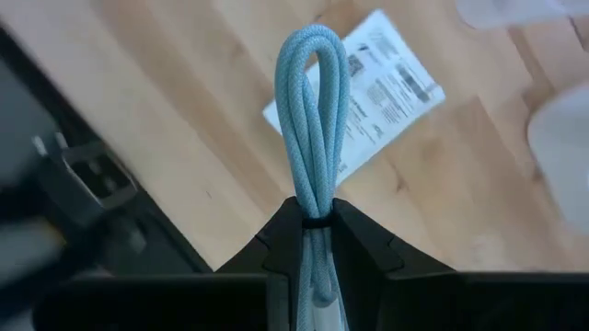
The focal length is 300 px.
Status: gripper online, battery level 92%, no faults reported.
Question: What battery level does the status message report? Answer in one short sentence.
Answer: The status message reports a battery level of 92%.

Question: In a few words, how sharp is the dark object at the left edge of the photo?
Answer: Blurry and out of focus

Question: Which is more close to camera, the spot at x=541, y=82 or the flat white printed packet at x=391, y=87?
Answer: The flat white printed packet at x=391, y=87

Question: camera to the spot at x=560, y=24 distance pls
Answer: 22.7 centimeters

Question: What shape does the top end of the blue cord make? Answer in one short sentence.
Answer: The top end of the blue cord makes a narrow, rounded loop.

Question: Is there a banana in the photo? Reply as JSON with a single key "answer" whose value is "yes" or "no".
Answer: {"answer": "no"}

